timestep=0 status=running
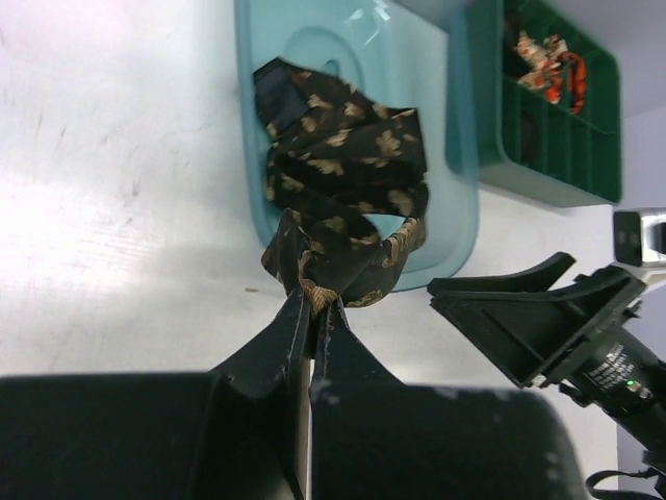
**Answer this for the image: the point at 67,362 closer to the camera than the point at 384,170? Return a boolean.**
True

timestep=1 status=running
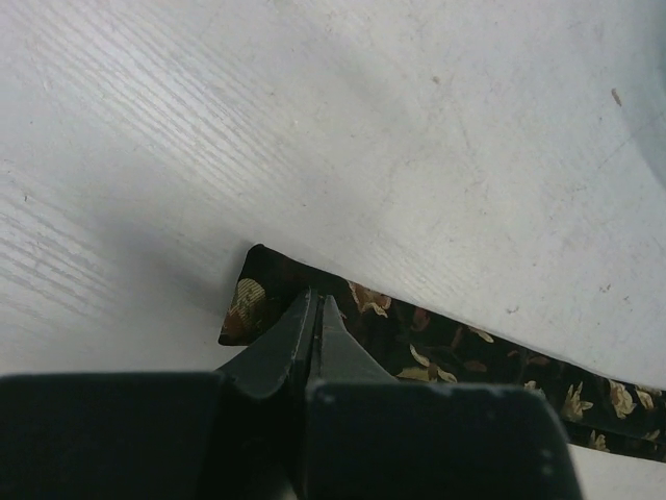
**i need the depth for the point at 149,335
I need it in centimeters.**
Looks like 14.4 cm.

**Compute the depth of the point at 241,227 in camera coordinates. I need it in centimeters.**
Depth: 15.0 cm.

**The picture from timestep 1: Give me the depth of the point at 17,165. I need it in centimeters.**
Roughly 11.9 cm from the viewpoint.

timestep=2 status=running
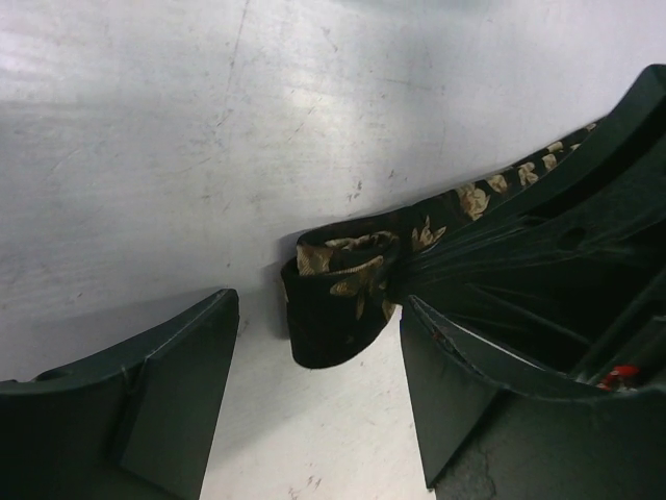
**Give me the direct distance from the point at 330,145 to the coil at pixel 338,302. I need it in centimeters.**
About 6.6 cm apart.

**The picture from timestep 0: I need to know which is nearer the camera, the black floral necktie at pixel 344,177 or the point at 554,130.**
It's the black floral necktie at pixel 344,177.

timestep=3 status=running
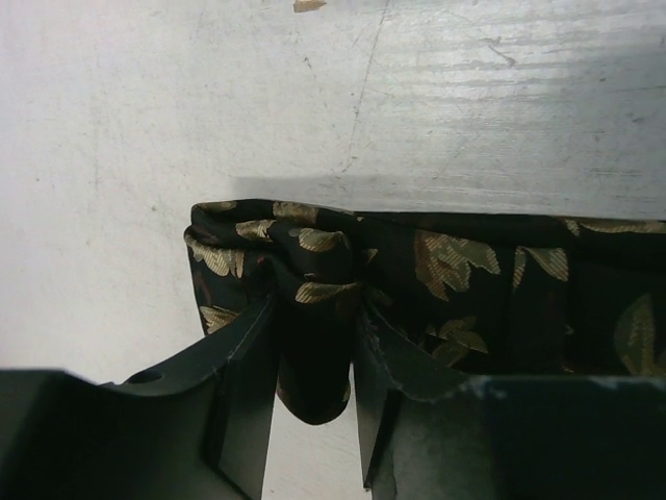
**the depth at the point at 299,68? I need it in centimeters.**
14.2 cm.

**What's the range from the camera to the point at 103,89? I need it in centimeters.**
The camera is 19.9 cm from the point at 103,89.

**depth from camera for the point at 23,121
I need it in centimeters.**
Approximately 24.7 cm.

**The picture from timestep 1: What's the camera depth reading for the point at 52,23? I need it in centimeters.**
About 11.6 cm.

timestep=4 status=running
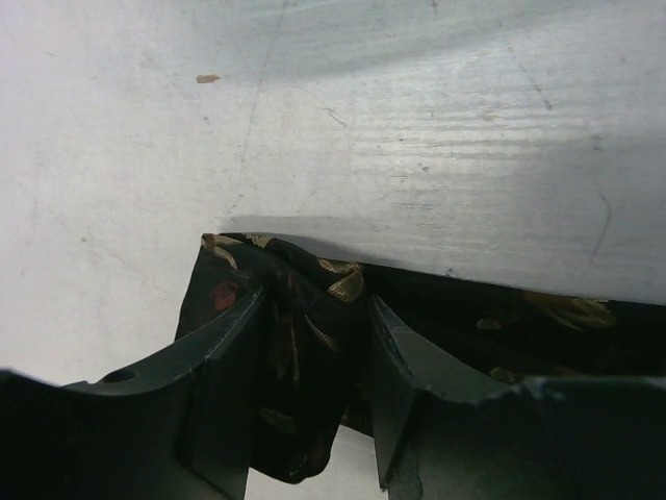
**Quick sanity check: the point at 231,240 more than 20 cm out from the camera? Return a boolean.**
False

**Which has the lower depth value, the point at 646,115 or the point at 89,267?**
the point at 646,115

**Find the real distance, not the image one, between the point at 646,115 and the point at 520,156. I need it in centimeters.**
About 3.2 cm, straight-line.

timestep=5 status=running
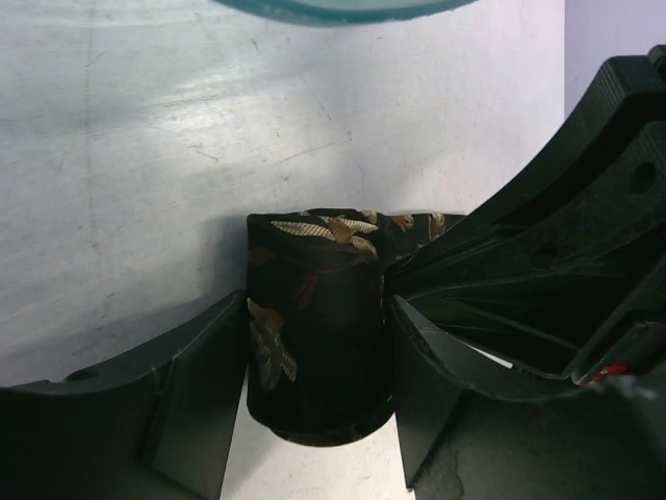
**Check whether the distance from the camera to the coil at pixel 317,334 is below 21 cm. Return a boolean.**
True

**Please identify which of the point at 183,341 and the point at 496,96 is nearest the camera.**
The point at 183,341 is in front.

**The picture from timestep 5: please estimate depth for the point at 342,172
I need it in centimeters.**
It's 19.5 cm away.

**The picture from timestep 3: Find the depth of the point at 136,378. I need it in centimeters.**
That's 7.1 cm.

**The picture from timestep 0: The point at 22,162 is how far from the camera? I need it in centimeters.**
27.7 cm from the camera.

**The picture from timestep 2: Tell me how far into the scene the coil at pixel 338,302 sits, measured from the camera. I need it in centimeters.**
Maybe 15.1 cm.

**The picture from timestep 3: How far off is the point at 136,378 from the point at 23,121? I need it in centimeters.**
It comes to 25.5 cm.

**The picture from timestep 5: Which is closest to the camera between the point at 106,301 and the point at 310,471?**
The point at 106,301 is nearer.

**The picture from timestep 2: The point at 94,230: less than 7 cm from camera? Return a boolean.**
False

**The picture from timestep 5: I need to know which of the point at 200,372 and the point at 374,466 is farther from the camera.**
The farther one is the point at 374,466.

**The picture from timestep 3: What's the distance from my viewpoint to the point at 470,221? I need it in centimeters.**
It's 12.1 cm away.

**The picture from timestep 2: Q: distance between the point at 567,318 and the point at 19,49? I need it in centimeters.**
Around 18.3 cm, point to point.

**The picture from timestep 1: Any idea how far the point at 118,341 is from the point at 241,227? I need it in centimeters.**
approx 5.8 cm

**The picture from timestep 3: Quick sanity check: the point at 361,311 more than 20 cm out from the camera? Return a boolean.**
False

